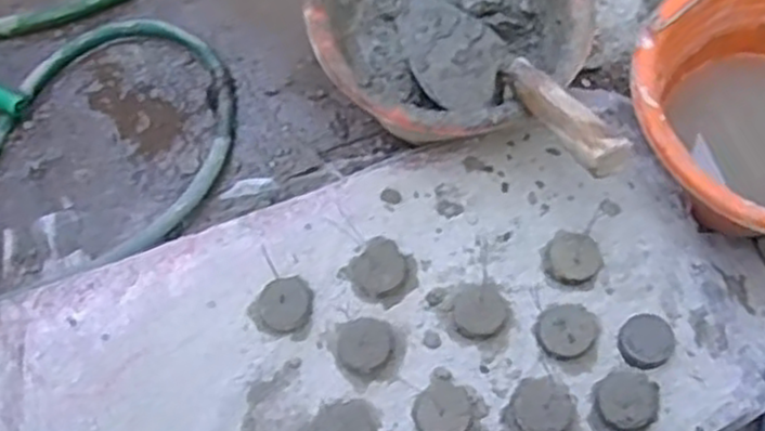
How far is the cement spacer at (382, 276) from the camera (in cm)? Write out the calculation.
Endpoints: (367, 241), (415, 287)
Physical size ≈ 5.8 cm
Apparent size = sqrt((415 - 367)^2 + (287 - 241)^2) = 66 px
Focal length ≈ 810 px
Distance from the camera = focal length * physical size / apparent size = 810 * 5.8 / 66 = 71.2 cm
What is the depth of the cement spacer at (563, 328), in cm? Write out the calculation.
Endpoints: (534, 329), (598, 329)
Physical size ≈ 5.4 cm
Apparent size = 598 - 534 = 64 px
Distance from the camera = focal length * physical size / apparent size = 810 * 5.4 / 64 = 68.3 cm
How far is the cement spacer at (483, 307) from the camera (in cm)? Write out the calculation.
Endpoints: (453, 310), (508, 310)
Physical size ≈ 4.7 cm
Apparent size = 508 - 453 = 55 px
Distance from the camera = focal length * physical size / apparent size = 810 * 4.7 / 55 = 69.2 cm
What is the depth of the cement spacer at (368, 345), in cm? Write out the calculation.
Endpoints: (336, 345), (393, 345)
Physical size ≈ 4.7 cm
Apparent size = 393 - 336 = 57 px
Distance from the camera = focal length * physical size / apparent size = 810 * 4.7 / 57 = 66.8 cm
